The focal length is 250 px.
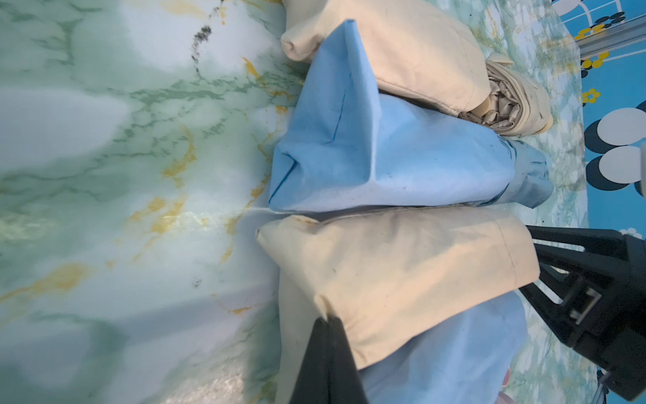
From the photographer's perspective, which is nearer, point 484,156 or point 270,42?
point 270,42

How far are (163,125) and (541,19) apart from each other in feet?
1.874

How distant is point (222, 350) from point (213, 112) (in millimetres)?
94

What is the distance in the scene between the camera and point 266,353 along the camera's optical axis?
12.1 cm

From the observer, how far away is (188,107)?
9.9cm

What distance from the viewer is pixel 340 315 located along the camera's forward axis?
9.2 cm

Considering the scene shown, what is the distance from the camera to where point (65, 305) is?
0.080 meters

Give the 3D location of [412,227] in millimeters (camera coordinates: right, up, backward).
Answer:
(43, -11, -121)

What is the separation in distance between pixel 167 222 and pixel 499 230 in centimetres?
16.8

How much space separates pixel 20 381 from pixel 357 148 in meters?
0.120

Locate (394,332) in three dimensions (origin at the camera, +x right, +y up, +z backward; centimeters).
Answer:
(2.9, -4.9, -10.5)

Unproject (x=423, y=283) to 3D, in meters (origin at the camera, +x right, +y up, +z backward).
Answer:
(0.044, -0.033, -0.113)

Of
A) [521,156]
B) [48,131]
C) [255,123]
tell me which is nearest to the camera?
[48,131]

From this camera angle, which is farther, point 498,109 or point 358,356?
point 498,109

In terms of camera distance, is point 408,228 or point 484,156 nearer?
point 408,228

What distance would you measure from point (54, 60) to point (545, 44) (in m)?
0.598

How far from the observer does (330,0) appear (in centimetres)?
9.3

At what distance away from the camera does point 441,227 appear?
12.9cm

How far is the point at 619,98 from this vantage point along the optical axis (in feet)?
1.880

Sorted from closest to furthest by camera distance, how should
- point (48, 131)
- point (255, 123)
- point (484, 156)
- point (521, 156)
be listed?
point (48, 131), point (255, 123), point (484, 156), point (521, 156)

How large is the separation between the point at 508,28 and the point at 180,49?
0.389 metres

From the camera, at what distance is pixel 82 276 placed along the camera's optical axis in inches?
3.24

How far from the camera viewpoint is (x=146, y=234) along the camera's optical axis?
9.2 cm
